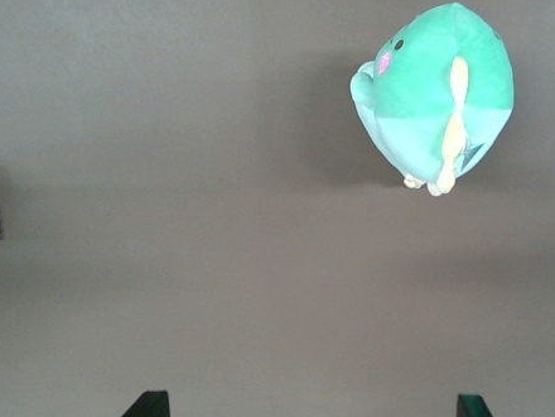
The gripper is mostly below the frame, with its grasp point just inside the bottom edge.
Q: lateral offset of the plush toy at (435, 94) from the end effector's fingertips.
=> Right: 2.8 inches.
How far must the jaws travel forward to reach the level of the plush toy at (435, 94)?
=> Approx. 7.1 inches.
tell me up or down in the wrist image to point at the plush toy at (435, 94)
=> Up.
